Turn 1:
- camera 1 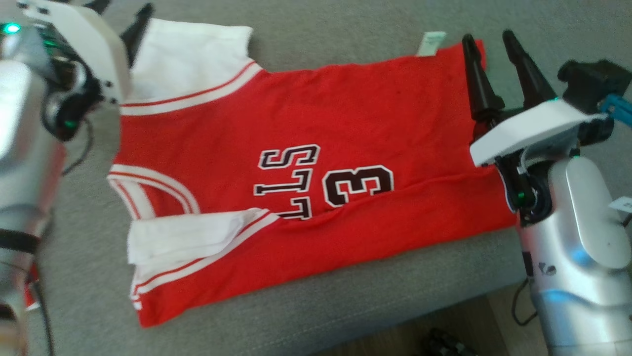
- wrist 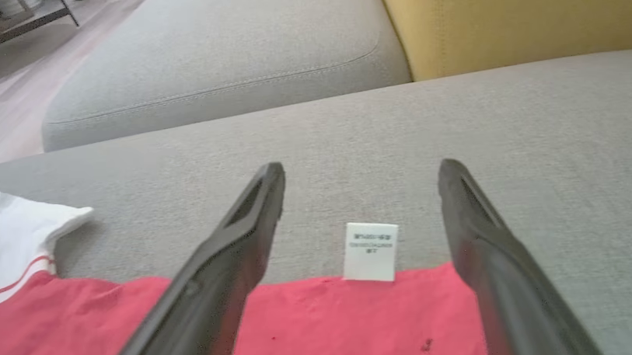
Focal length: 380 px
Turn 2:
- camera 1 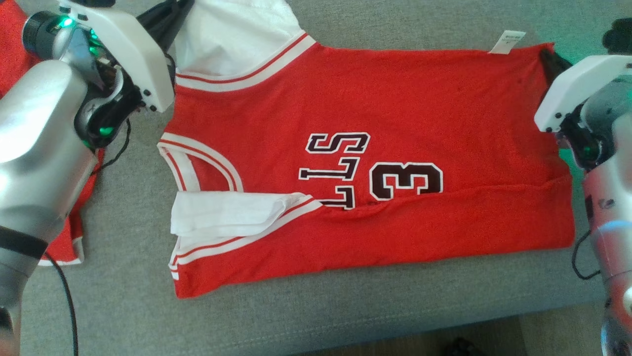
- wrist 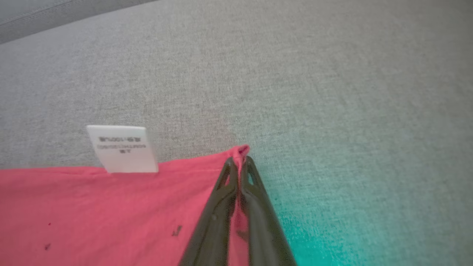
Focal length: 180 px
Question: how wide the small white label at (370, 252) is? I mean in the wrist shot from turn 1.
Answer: Something like 0.028m.

